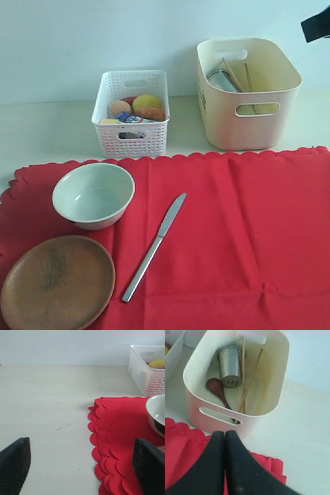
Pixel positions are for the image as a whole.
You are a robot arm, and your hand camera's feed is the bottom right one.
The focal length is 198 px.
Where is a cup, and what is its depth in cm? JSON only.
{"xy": [229, 366], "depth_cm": 47.9}
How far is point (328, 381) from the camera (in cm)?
52.3
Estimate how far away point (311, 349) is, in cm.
46.4
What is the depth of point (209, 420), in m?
0.38
